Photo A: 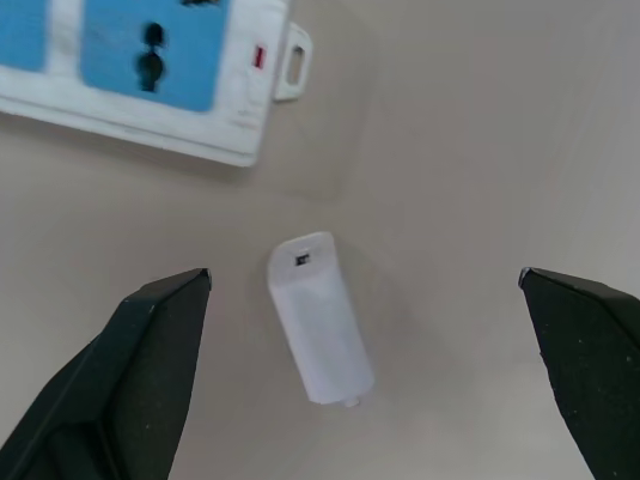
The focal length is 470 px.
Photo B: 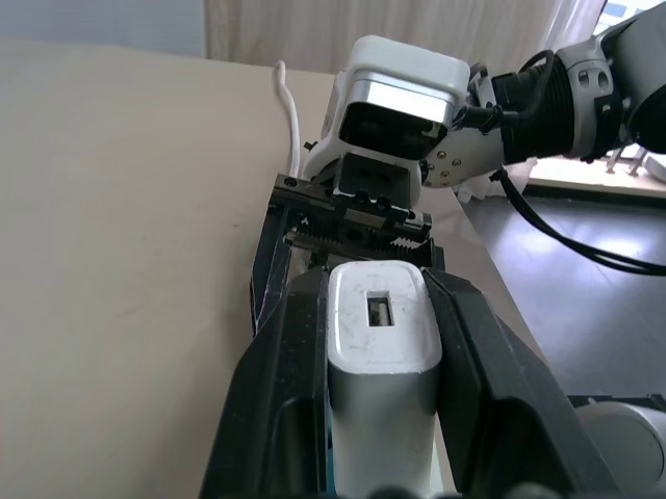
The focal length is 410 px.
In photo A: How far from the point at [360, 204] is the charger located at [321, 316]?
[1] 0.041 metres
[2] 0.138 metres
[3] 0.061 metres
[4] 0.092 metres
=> 1
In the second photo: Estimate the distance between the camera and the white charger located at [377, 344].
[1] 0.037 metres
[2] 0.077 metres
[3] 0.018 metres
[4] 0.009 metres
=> 2
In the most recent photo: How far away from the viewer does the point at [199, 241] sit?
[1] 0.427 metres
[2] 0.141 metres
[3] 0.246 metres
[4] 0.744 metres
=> 3
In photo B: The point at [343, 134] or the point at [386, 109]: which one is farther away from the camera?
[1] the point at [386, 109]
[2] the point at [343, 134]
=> 2
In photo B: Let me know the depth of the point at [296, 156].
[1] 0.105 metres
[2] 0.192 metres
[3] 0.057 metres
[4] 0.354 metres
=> 4
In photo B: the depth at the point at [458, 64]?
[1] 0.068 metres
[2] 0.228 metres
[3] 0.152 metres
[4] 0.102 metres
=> 3
